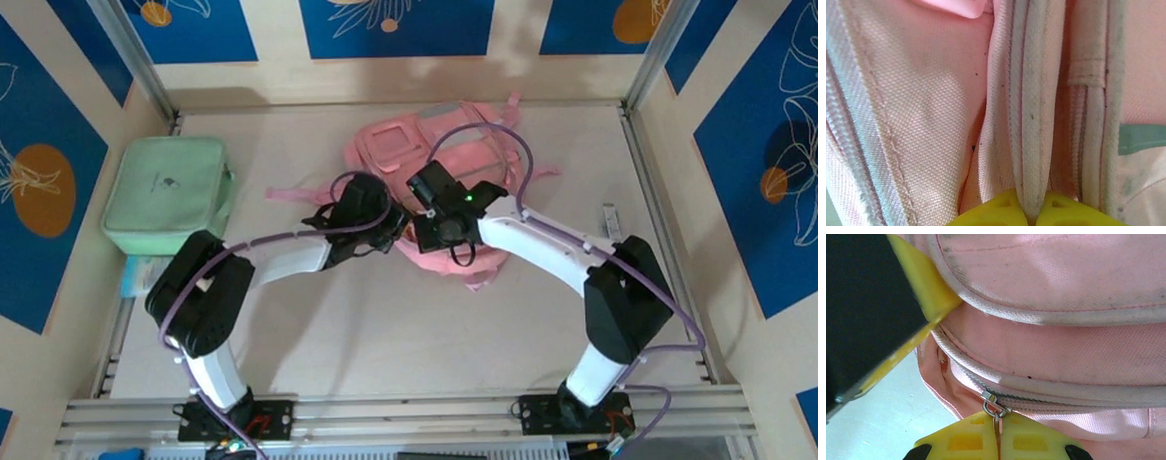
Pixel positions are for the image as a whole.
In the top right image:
(1) Where does the backpack at 916,83 lie vertically with respect to the gripper's line of approach, according to the wrist camera? No need to be exact.
Solution: up: 4 cm
(2) Say whether the backpack at 916,83 is left of the gripper. (yes/no)
Solution: yes
(3) How far should the end effector advance along its axis to be level with the backpack at 916,83? No need to be exact.
Solution: approximately 1 cm
